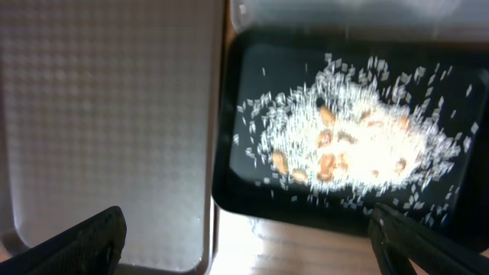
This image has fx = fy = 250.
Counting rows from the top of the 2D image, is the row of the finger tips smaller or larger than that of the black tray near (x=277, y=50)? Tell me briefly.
The row number is larger for the finger tips.
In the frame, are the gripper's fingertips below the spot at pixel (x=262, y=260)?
No.
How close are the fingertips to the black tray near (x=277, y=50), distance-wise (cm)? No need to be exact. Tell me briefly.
Looks like 21 cm.
